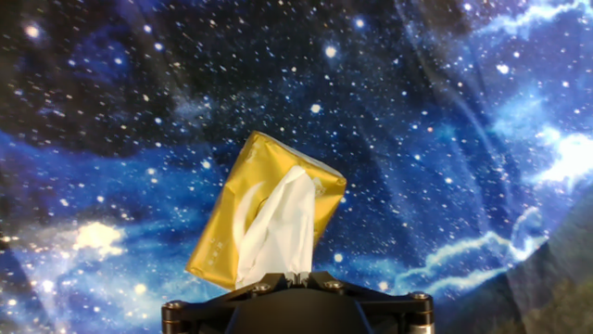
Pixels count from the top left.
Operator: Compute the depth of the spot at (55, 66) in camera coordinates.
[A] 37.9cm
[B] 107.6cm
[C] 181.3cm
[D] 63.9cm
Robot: A
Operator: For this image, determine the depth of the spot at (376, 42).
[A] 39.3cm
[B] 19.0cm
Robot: A
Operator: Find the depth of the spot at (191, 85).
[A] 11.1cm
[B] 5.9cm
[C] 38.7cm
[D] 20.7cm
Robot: C
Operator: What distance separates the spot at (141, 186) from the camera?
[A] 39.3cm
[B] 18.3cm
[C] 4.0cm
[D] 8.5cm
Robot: A
